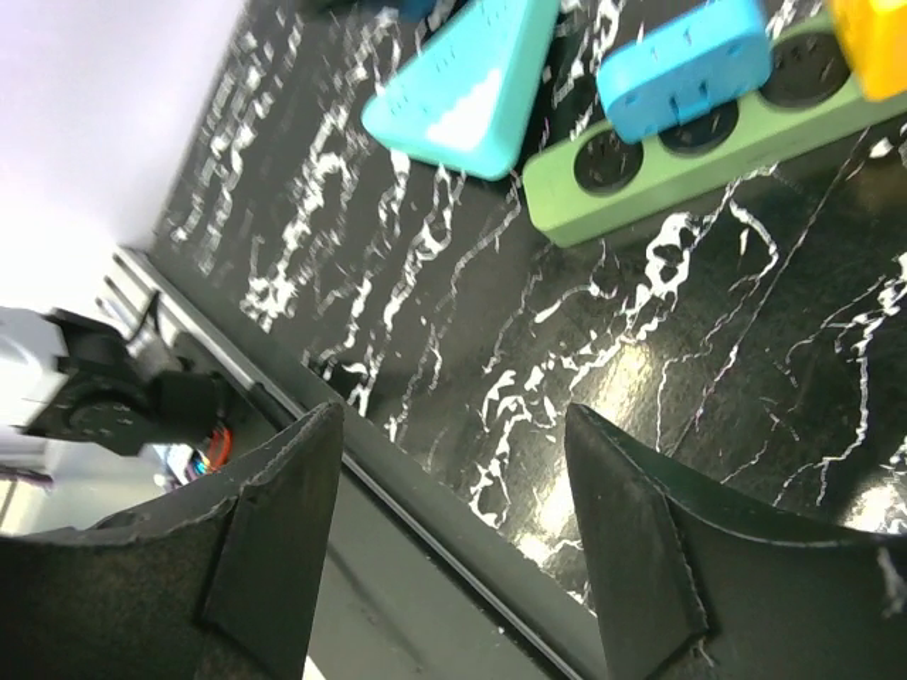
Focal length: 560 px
Query: Give the vector from the gripper fingertips to the blue cube adapter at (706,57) in millimeters, in the camera frame with x forward, y right, z down.
Result: (59, 96, -129)
Query: With x forward, y right, z down as the camera axes, give the position of the light blue triangular power strip relative to the gripper's fingertips in millimeters.
Result: (182, 0, -161)
